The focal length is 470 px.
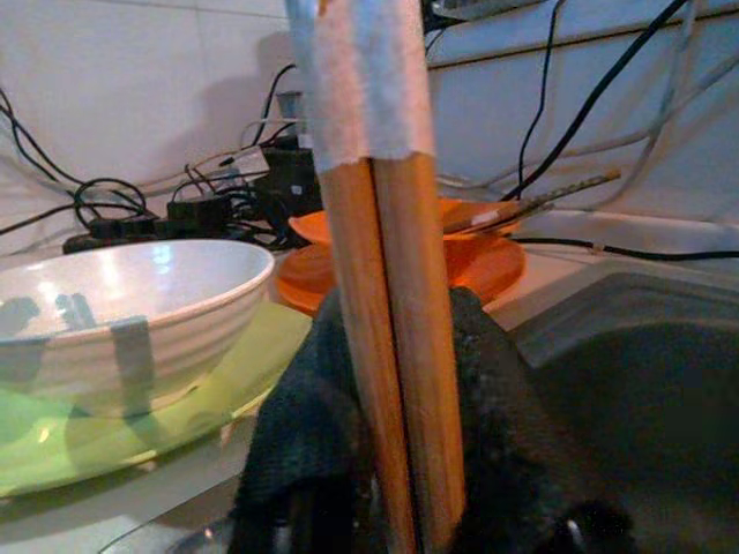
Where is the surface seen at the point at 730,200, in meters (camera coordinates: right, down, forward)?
(0.294, -0.059, 0.374)

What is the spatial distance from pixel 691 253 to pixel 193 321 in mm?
408

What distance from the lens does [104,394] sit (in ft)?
0.684

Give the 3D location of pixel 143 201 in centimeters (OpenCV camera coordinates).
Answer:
(-33.1, -10.6, 68.2)

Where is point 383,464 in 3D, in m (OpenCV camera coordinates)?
(0.002, 0.026, 0.063)

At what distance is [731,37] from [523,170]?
188mm

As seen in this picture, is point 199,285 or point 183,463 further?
point 199,285

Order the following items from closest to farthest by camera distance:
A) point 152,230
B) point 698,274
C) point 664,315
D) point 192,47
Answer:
point 664,315, point 698,274, point 152,230, point 192,47

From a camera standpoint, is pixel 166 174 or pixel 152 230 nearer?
pixel 152 230

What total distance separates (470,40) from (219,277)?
0.393 m

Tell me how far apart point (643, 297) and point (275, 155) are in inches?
20.21

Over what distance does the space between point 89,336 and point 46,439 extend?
8.9 centimetres

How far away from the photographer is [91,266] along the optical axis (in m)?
0.298

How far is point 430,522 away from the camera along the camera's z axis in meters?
0.064

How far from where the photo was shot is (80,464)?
20.5 centimetres

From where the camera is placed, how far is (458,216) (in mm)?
432

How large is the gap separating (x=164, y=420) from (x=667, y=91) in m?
0.438

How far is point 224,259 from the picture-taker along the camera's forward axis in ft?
0.940

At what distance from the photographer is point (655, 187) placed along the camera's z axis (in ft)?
1.342

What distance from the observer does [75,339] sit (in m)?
0.179

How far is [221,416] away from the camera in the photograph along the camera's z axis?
22.5cm

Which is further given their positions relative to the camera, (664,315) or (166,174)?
(166,174)

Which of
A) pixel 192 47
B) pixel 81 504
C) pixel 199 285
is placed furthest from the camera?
pixel 192 47
